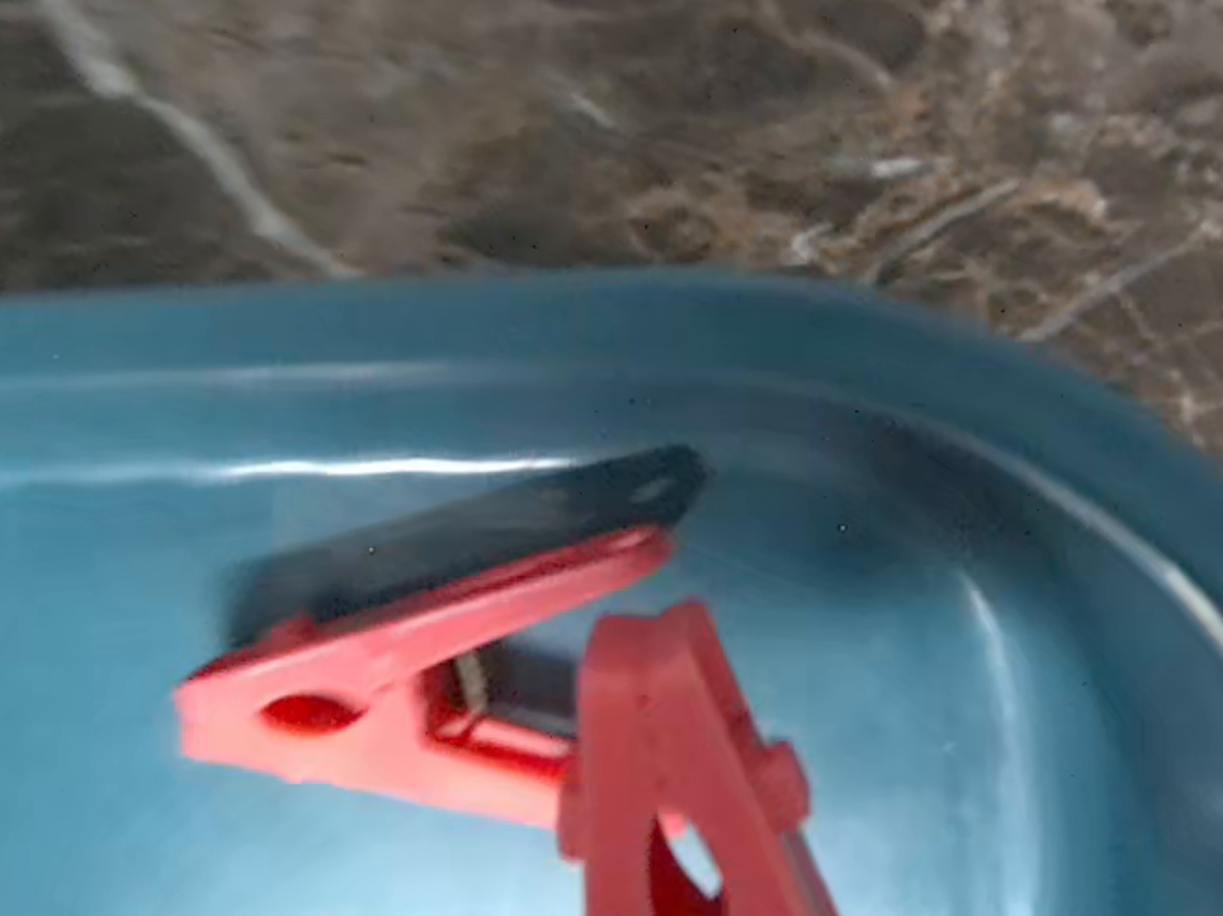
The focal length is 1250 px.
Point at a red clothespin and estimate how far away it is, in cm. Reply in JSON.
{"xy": [350, 703], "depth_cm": 13.8}
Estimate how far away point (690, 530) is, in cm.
13.8
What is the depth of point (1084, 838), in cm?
13.2
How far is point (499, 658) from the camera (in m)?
0.142
